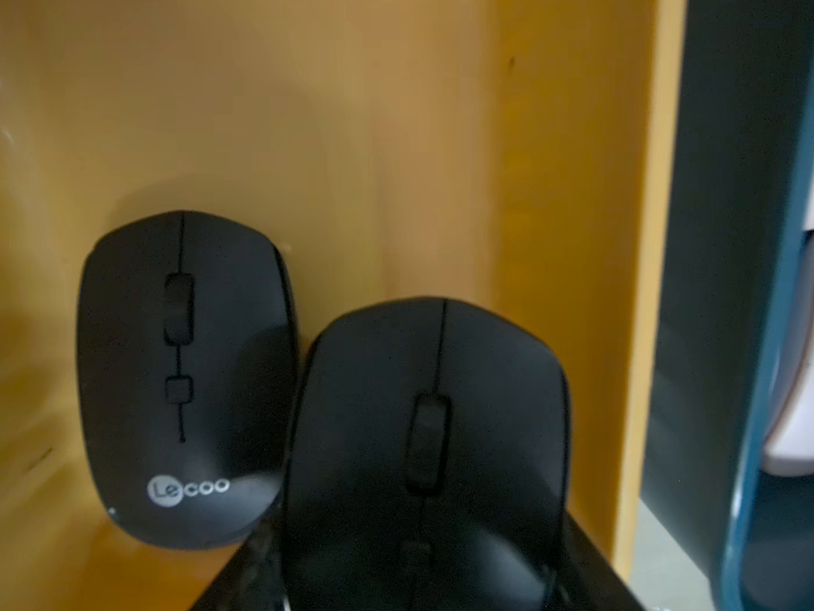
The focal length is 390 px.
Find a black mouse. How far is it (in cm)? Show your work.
Position in the image: (187, 328)
Edges: (187, 211), (187, 548)
Apparent size = 548 - 211 = 337 px
True size ≈ 8.7 cm
Depth = focal length * true size / apparent size = 390 * 8.7 / 337 = 10.1 cm
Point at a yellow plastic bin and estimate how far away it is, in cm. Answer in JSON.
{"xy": [427, 119], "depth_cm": 11.9}
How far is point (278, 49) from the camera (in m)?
0.107
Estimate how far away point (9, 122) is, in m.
0.097
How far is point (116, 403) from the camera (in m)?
0.101
